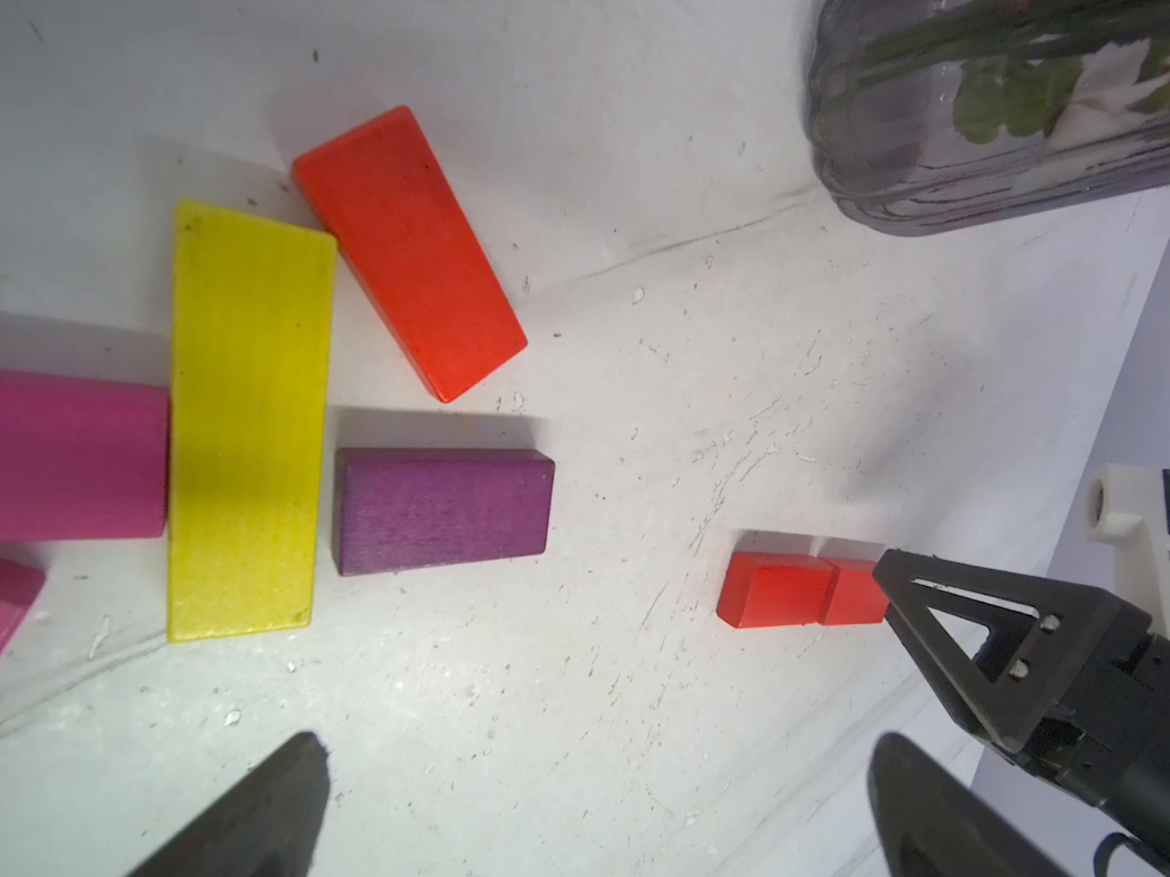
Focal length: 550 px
The purple block at pixel (431, 508) — how wide is it in reality?
=> 3.0 cm
Edge to edge, how wide is the red-orange block at pixel (371, 181)?
=> 2.8 cm
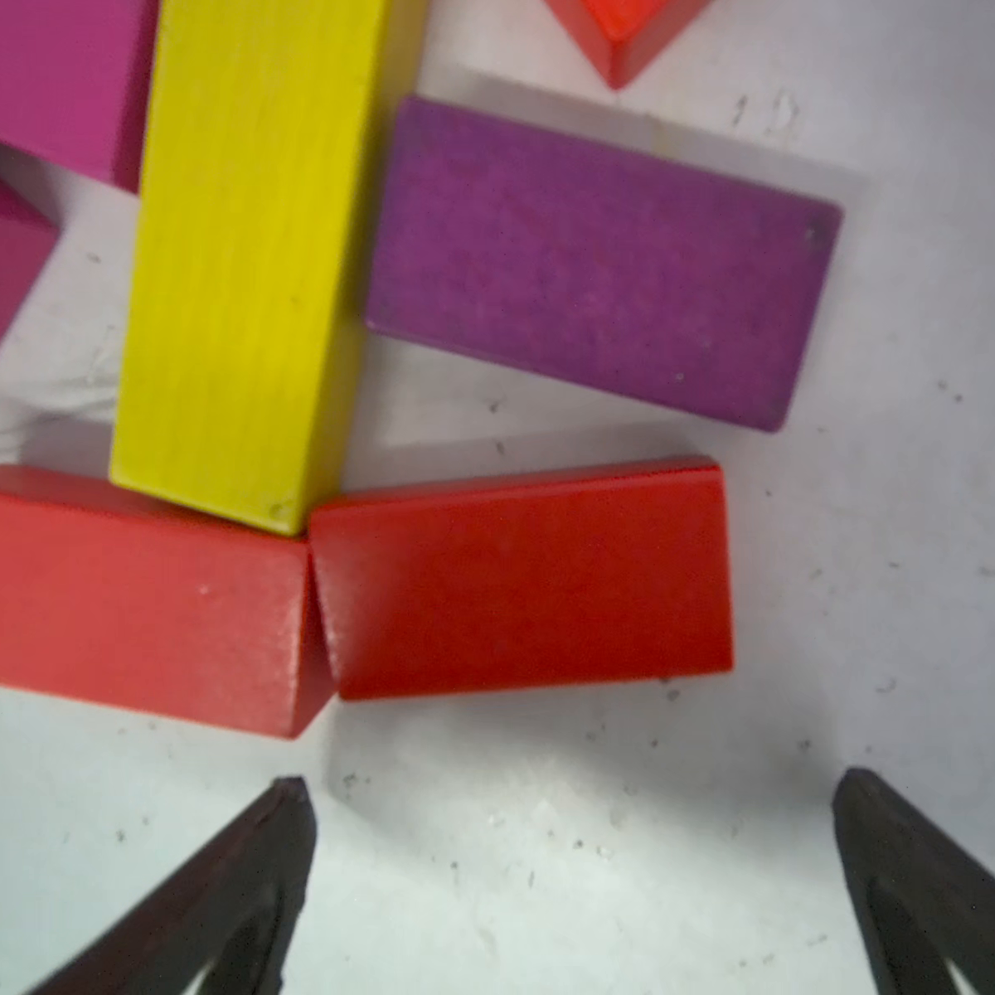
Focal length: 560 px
The red block at pixel (549, 578) — how wide is it in reality?
=> 3.1 cm
